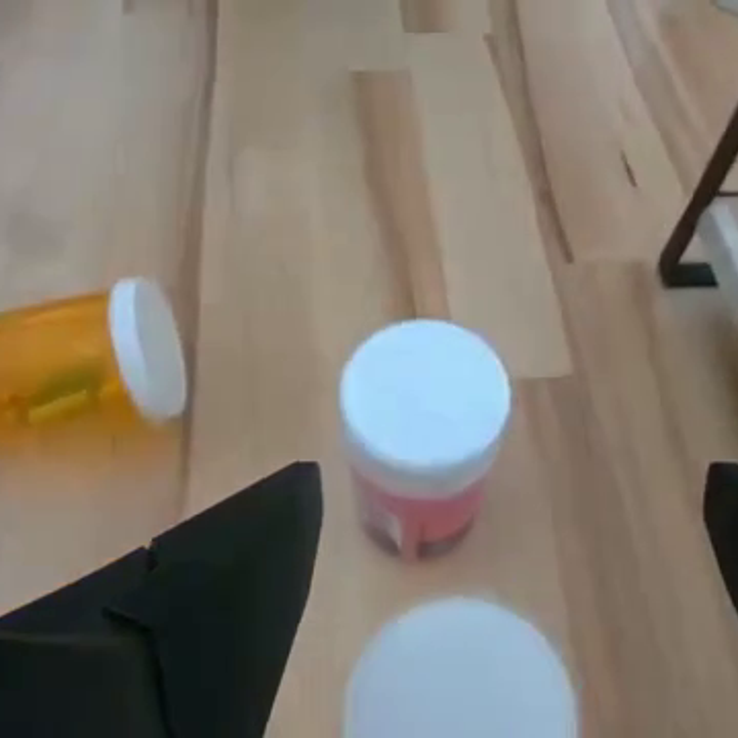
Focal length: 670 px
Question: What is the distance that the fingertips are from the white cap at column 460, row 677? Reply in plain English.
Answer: Straight-line range from the fingertips to the white cap at column 460, row 677: 4.7cm.

